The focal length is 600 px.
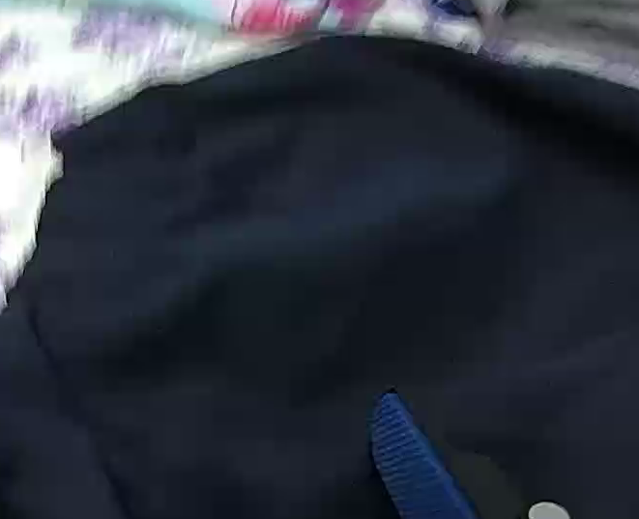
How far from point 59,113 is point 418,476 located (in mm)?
246

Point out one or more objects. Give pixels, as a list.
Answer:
- dark pants (360, 234)

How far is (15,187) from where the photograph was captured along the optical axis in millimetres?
231

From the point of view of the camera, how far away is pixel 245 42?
319 mm

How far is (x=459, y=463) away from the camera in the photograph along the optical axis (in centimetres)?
9.7

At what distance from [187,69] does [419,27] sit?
150 millimetres

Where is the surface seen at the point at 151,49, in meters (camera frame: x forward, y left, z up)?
(0.310, 0.091, 0.119)

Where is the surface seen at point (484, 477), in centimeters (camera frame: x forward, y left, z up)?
(9.2, -2.9, -3.6)

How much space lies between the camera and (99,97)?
0.910 ft

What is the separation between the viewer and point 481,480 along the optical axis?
9.2 cm

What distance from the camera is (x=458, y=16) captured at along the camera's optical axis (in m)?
0.377

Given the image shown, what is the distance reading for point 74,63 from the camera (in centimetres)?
29.6

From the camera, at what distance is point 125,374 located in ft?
0.542
